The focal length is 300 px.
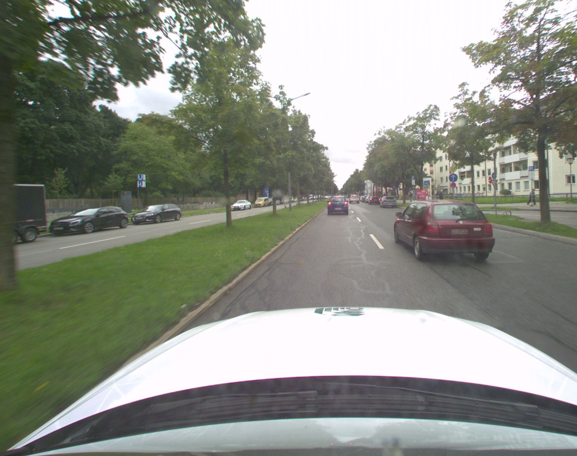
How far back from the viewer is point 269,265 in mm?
6942

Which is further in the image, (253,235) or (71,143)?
(71,143)

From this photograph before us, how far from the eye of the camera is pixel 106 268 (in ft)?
20.1

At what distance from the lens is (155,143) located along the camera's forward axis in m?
52.3

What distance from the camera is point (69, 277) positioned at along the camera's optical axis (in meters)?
5.22

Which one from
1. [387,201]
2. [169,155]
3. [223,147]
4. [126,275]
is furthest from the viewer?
[169,155]

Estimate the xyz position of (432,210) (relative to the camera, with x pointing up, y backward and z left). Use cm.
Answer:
(34, -589, -304)

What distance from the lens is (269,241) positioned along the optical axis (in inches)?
355

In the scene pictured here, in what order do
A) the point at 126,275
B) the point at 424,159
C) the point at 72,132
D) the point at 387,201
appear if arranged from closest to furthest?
the point at 126,275, the point at 424,159, the point at 387,201, the point at 72,132

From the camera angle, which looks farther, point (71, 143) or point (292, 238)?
point (71, 143)

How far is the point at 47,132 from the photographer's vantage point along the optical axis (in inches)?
1544

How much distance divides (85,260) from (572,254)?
453 inches

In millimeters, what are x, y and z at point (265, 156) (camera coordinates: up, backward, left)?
(2782, -11725, 848)

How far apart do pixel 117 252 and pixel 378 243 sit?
23.1 ft

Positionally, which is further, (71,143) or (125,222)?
(71,143)

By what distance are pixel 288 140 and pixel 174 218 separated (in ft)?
45.4

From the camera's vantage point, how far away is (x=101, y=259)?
24.6 ft

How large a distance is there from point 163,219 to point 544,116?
24.7 meters

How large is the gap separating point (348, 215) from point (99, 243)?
15.0 meters

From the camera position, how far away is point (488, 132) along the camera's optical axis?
12557 mm

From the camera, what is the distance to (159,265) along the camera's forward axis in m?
6.27

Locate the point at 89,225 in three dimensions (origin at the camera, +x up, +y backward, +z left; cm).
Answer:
(28, -1865, 1078)

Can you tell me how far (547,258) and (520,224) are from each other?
21.7 ft
